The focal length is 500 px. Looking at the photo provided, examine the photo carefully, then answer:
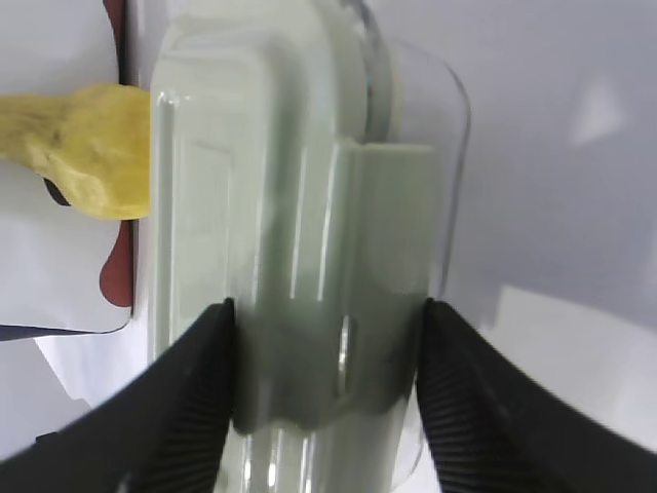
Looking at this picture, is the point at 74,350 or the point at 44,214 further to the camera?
the point at 74,350

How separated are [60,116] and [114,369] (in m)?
0.223

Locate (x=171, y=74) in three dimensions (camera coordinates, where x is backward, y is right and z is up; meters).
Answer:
(-0.132, -0.041, 0.040)

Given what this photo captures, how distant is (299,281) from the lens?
3.85 inches

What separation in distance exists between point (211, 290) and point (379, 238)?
52mm

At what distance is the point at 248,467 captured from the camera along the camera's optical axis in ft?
0.365

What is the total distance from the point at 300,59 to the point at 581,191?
0.236 feet

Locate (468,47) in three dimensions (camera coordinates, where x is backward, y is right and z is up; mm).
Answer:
(-136, 37, 48)

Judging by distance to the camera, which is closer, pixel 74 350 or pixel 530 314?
pixel 530 314

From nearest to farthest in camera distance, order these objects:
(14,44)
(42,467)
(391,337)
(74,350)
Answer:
1. (42,467)
2. (391,337)
3. (14,44)
4. (74,350)

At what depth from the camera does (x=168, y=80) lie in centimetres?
13.4

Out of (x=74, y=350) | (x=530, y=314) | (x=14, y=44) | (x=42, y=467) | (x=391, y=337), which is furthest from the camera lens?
(x=74, y=350)

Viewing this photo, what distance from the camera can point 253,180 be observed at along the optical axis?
0.335 feet

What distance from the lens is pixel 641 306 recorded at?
11.1cm

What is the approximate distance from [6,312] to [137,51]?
0.173m

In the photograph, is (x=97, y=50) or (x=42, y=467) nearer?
(x=42, y=467)

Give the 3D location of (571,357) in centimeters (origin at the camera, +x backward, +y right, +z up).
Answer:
(-12.4, 5.9, -3.2)

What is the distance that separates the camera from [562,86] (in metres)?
0.119

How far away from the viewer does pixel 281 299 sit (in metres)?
0.100

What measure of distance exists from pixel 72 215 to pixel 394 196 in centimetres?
25.4

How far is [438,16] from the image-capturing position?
0.142 metres

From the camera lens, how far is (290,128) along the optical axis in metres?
0.095

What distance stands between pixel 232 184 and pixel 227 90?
0.067 feet
